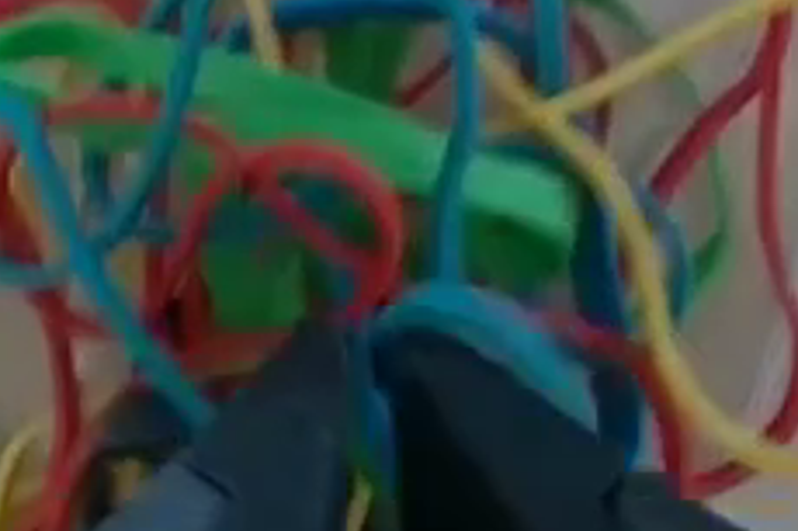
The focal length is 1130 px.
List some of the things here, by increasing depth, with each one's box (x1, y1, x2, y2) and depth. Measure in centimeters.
1. red rubber band: [538, 309, 694, 496]; 12.3 cm
2. green rubber band: [198, 239, 309, 333]; 12.7 cm

